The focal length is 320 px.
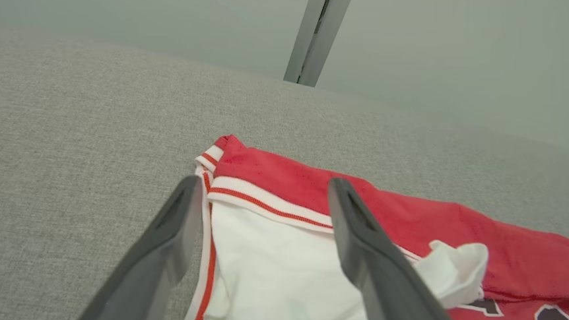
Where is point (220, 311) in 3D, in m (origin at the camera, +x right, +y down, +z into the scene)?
(-0.030, 0.071, 0.147)

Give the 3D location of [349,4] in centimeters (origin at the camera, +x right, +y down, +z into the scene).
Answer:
(12.6, -30.3, 64.7)

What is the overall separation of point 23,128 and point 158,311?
21.0 centimetres

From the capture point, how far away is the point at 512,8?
2.260 ft

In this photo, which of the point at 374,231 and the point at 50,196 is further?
the point at 50,196

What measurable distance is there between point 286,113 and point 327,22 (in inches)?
16.44

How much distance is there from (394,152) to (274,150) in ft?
0.43

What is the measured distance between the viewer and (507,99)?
0.83 metres

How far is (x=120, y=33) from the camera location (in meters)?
0.62

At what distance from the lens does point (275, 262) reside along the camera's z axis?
0.17 m

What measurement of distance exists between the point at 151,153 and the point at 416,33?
2.154 feet

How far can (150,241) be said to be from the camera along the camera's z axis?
0.07m

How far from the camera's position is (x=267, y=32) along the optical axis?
26.01 inches

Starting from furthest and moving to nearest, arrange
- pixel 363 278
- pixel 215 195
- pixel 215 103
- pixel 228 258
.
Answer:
pixel 215 103, pixel 215 195, pixel 228 258, pixel 363 278

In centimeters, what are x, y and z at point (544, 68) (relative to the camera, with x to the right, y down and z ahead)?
(60.1, -21.1, 78.8)

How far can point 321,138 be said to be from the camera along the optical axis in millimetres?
306

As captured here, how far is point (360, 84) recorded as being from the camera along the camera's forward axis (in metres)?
0.76

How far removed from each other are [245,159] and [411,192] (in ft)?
0.48

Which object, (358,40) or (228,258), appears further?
(358,40)

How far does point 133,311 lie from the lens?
6.1 cm

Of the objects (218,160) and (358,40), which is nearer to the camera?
(218,160)

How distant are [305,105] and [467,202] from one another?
0.592 ft

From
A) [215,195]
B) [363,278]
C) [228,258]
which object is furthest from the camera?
[215,195]
